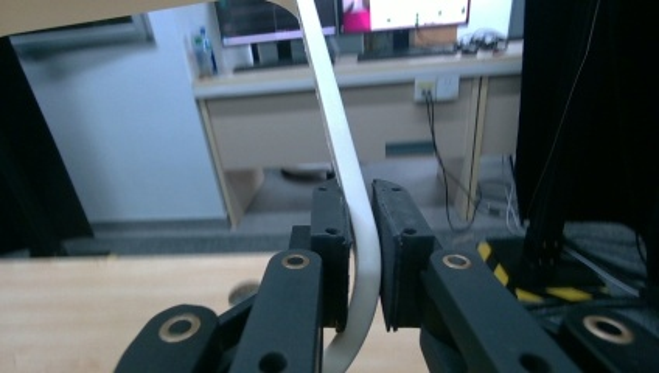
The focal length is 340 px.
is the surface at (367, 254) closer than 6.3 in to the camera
yes
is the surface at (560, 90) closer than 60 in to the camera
yes
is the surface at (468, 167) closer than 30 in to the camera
no
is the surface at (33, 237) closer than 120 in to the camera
yes
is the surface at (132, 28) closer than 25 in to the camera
no
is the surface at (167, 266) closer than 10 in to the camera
no
